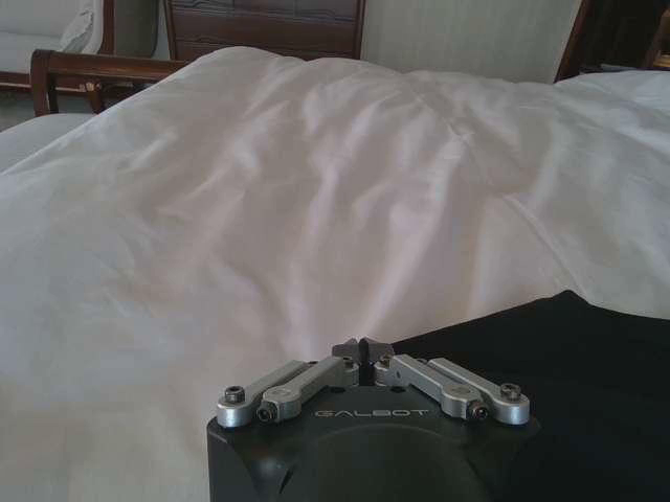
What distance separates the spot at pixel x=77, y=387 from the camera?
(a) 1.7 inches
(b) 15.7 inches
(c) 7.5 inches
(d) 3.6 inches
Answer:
c
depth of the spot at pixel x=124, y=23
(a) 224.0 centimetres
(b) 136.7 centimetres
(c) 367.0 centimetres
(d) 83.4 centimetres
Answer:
a
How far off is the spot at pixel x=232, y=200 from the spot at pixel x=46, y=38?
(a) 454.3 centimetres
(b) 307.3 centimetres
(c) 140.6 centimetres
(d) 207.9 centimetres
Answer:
b
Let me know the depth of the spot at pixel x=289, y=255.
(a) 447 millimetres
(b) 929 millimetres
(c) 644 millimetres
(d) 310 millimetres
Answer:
d
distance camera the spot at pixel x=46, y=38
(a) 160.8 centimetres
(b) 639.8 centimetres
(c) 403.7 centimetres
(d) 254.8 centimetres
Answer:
d
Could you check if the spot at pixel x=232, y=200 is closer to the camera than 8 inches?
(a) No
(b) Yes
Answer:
a
